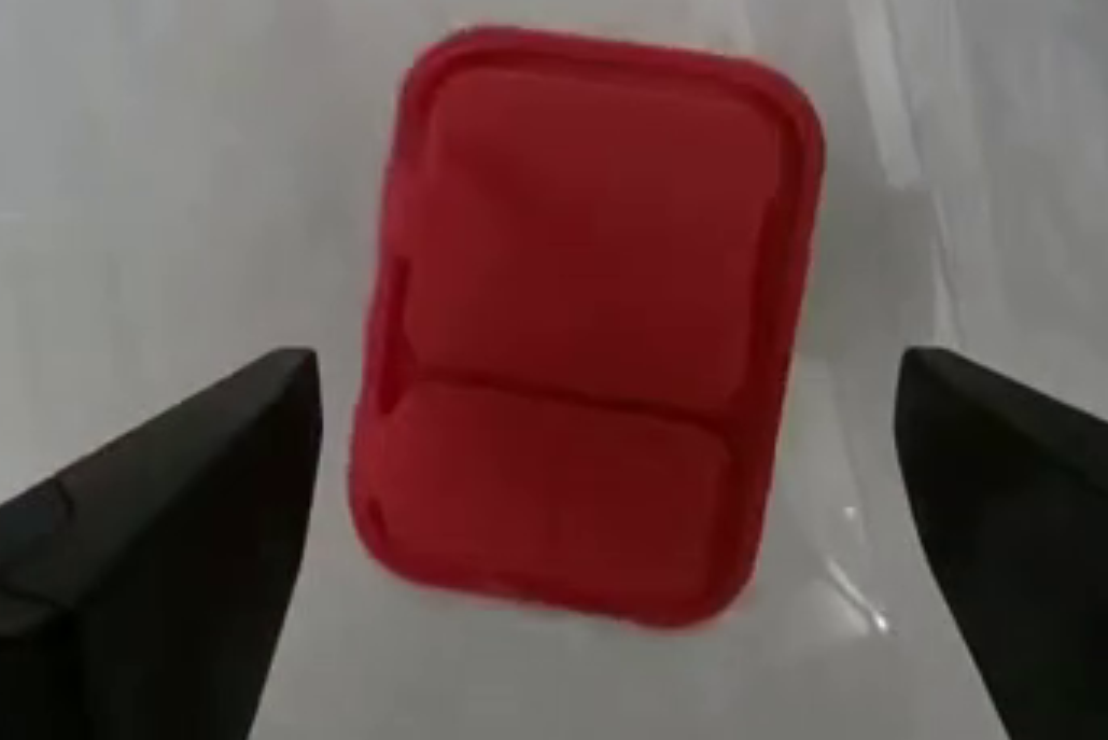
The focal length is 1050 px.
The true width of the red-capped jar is five centimetres.
